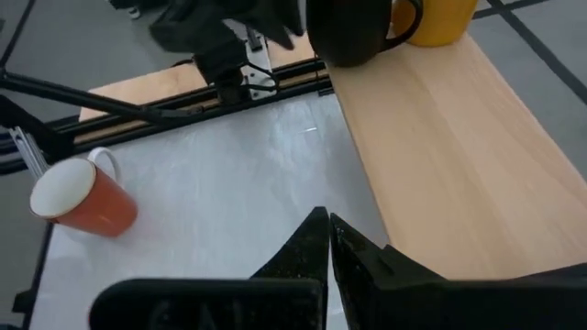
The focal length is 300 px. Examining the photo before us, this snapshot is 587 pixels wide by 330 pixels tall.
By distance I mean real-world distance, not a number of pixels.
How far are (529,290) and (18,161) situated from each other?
808 millimetres

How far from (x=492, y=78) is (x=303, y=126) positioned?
0.973 feet

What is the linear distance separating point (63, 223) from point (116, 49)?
2283 mm

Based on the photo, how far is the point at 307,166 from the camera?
19.95 inches

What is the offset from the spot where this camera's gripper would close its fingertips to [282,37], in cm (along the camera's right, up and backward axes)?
(-2.2, 13.6, -15.9)

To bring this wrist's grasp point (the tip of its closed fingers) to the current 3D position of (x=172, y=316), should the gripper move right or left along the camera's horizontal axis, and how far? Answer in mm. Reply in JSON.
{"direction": "left", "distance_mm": 26}

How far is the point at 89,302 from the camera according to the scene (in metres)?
0.444

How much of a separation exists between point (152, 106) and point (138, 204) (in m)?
0.207

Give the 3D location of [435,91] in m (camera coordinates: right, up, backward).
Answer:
(0.171, 0.092, -0.359)

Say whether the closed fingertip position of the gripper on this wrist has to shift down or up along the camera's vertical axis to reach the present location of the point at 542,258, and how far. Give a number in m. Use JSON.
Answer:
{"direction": "down", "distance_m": 0.061}

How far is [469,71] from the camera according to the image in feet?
1.201

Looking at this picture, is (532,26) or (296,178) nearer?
(296,178)

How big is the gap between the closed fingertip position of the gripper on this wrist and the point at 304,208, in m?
0.364

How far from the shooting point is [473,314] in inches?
1.42

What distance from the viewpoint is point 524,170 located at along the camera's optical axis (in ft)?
0.967

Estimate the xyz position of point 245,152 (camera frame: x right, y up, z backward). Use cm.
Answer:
(-8.9, 2.6, -53.9)

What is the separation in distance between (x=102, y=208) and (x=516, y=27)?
7.252 feet

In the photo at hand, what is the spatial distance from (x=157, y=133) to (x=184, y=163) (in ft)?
0.344

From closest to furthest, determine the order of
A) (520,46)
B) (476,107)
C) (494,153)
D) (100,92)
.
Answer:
(494,153) → (476,107) → (100,92) → (520,46)

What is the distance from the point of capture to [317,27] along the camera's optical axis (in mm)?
348

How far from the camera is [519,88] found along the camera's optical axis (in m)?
1.503

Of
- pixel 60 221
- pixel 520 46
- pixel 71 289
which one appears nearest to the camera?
pixel 60 221

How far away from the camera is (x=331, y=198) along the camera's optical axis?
0.472 meters

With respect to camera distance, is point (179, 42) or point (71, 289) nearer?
point (179, 42)

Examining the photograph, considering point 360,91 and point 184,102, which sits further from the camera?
point 184,102

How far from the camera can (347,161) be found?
1.641ft

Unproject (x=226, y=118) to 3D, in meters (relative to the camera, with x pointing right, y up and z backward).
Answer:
(-0.135, 0.095, -0.585)
